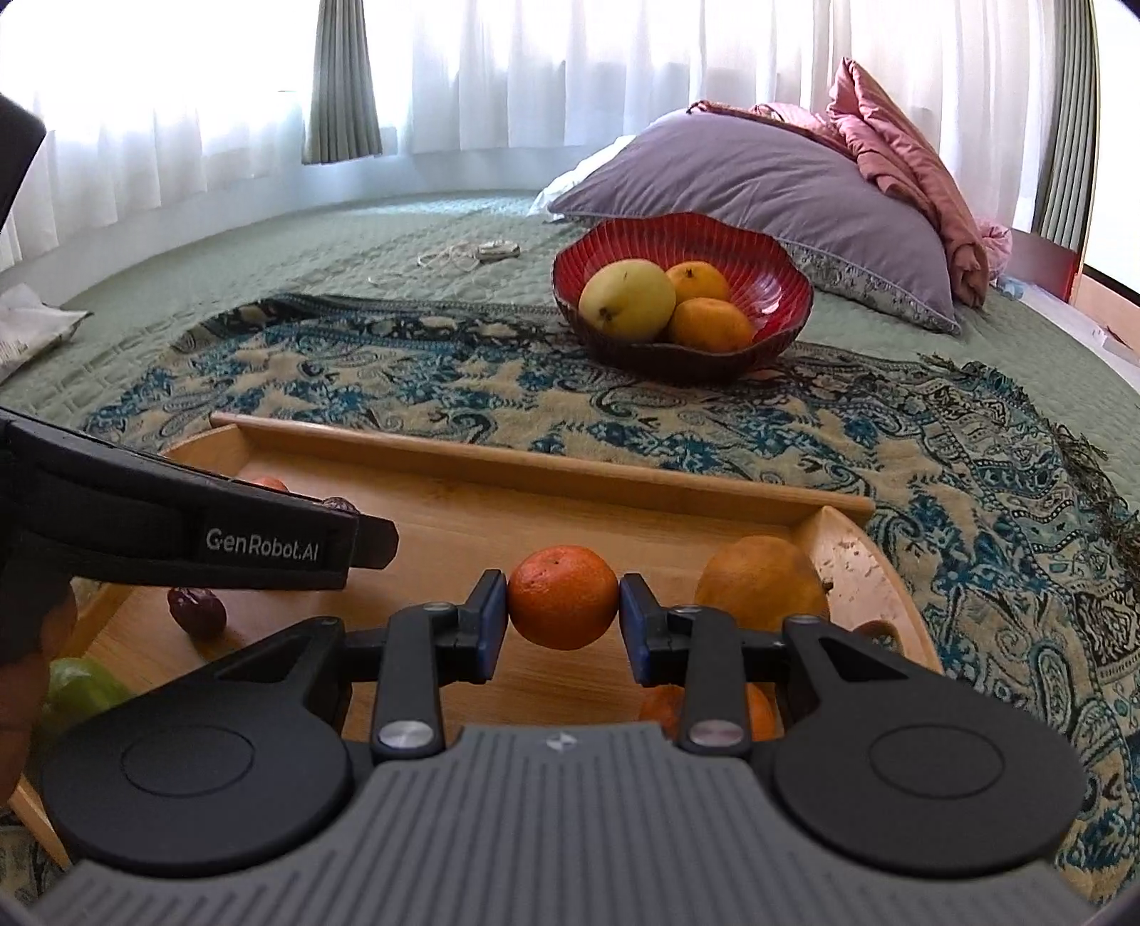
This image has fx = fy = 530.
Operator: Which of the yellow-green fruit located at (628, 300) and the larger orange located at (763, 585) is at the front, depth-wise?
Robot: The larger orange
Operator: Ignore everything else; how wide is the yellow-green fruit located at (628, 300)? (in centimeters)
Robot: 6.9 cm
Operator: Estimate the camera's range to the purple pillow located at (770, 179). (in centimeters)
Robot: 68.1 cm
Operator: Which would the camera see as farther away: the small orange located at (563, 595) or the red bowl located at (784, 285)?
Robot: The red bowl
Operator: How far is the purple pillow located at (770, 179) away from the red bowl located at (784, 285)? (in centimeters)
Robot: 40.1 cm
